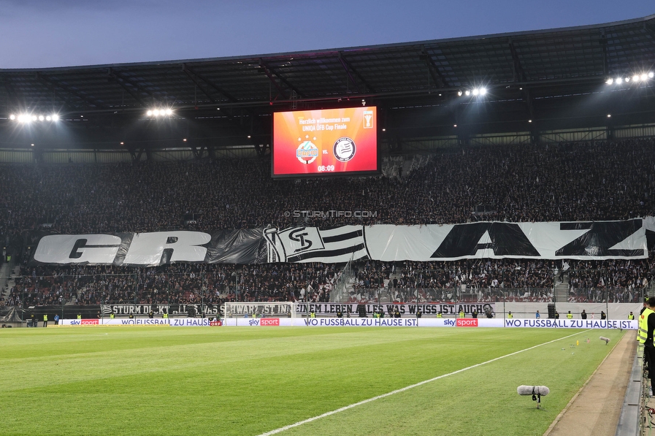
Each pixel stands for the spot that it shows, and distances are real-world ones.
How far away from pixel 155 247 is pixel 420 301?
81.6 feet

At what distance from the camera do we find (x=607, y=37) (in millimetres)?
46699

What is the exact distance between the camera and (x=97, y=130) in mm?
71022

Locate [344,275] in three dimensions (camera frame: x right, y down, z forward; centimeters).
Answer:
(136, 467, 5665)

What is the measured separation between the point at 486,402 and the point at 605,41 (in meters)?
40.4

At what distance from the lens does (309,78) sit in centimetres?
5538

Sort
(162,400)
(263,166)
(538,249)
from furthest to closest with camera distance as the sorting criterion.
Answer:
(263,166) → (538,249) → (162,400)

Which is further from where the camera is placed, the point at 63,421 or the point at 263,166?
the point at 263,166

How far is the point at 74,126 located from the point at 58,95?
1175cm

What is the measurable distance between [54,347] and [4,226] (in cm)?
4439

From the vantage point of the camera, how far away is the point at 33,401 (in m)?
12.1

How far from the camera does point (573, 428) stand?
10130mm

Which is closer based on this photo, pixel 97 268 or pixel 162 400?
pixel 162 400

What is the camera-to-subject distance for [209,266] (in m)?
62.1

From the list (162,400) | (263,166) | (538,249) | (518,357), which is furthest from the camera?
(263,166)

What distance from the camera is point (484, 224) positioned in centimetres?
5690

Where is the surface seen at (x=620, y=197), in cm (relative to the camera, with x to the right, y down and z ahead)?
(2406, -168, 5735)

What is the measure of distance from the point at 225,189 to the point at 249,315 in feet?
57.0

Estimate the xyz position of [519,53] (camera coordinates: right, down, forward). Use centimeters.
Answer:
(1371, -1173, 4982)

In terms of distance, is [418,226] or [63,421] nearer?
[63,421]

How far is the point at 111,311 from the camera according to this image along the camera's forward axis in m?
57.2

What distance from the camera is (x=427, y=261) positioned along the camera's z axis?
189 ft

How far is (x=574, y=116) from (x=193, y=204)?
36652 millimetres
